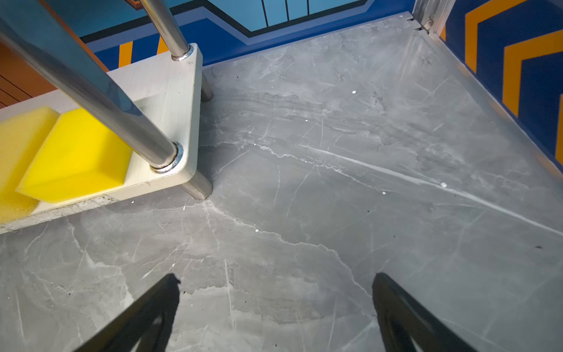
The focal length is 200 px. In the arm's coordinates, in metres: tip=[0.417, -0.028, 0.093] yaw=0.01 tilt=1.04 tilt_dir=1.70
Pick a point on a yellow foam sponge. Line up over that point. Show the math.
Yellow foam sponge: pixel (79, 165)
Where the gripper would land: (293, 290)
Offset right in the picture ≈ -0.151 m
Offset up in the picture ≈ 0.079 m
Picture right, in the arm's axes = (cos(yaw), sin(yaw)) = (cos(0.01), sin(0.01)) = (1.000, 0.010)
Picture up, in the arm's axes = (-sin(yaw), cos(yaw)) = (-0.010, 1.000)
Move = offset right × picture right + offset up × picture up = -0.151 × (1.000, 0.010) + 0.079 × (-0.010, 1.000) = (-0.152, 0.077) m
Target = tip + move = (0.417, -0.028) + (-0.152, 0.077) = (0.265, 0.049) m
Length of the move = √((-0.152)² + 0.077²) = 0.170 m
Lined up to begin with (within 0.02 m)? 0.170 ≥ 0.02, so no
